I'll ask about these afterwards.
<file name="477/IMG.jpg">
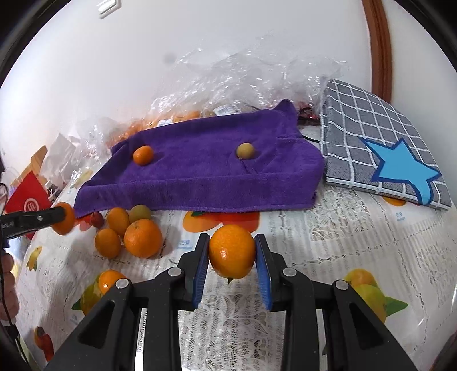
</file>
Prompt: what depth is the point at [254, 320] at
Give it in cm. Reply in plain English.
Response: About 10 cm from the camera.

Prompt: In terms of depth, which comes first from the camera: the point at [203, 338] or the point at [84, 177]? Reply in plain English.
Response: The point at [203, 338] is nearer.

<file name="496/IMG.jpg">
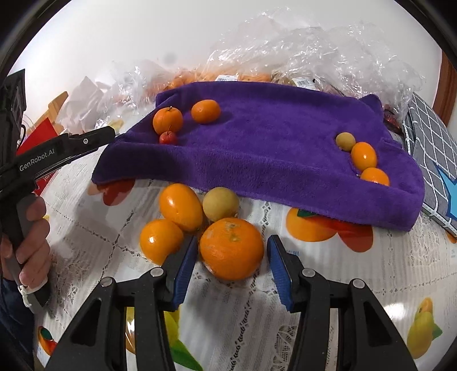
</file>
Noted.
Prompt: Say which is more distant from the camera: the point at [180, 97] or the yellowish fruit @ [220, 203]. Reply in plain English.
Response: It would be the point at [180, 97].

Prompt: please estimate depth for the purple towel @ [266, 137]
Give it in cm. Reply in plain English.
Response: Looks like 20 cm.

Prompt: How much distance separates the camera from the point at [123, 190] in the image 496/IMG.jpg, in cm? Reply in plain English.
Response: 17 cm, roughly.

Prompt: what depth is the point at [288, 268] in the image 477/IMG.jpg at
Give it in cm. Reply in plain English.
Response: About 8 cm from the camera.

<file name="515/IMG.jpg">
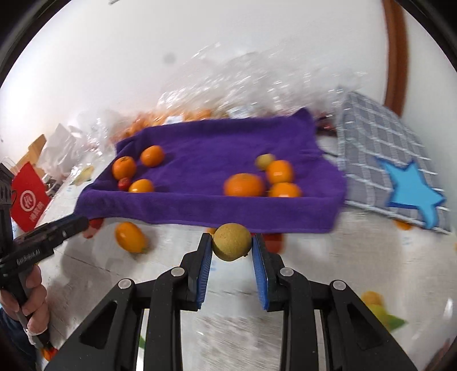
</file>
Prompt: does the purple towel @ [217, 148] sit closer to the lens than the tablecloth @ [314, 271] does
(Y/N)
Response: N

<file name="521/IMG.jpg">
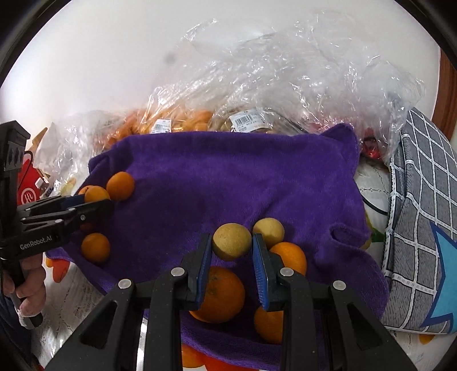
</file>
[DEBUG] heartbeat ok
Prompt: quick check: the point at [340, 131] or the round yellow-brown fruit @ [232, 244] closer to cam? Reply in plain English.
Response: The round yellow-brown fruit @ [232, 244] sits closer.

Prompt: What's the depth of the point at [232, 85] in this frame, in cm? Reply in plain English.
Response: Looks like 26 cm.

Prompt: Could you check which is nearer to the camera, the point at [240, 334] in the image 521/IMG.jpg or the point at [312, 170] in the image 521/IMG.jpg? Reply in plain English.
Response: Looks like the point at [240, 334] in the image 521/IMG.jpg.

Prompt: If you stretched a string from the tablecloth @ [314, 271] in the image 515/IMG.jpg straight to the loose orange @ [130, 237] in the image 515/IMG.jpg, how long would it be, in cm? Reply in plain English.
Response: approx 19 cm

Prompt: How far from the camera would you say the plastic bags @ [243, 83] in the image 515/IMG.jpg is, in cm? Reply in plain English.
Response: I'd say 35 cm.

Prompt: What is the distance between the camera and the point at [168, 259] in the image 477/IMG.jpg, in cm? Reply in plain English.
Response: Estimated at 16 cm.

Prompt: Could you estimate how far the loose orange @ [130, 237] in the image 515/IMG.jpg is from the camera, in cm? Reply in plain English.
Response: Its depth is about 16 cm.

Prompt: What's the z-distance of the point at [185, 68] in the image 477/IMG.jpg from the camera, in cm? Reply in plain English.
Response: It's about 37 cm away.

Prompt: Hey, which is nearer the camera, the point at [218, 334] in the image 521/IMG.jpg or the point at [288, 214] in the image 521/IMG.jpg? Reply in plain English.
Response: I'd say the point at [218, 334] in the image 521/IMG.jpg.

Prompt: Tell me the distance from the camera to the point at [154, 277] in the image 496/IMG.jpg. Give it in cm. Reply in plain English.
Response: 7 cm.

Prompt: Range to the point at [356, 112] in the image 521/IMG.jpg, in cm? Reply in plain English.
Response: Close to 16 cm.

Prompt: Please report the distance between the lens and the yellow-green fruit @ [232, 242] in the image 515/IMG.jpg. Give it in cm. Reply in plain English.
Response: About 10 cm from the camera.

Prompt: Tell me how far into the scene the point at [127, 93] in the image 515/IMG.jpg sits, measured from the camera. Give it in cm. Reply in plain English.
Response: Its depth is about 42 cm.

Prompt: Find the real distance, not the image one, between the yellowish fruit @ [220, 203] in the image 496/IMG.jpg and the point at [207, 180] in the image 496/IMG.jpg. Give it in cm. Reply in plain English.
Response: Approximately 3 cm.

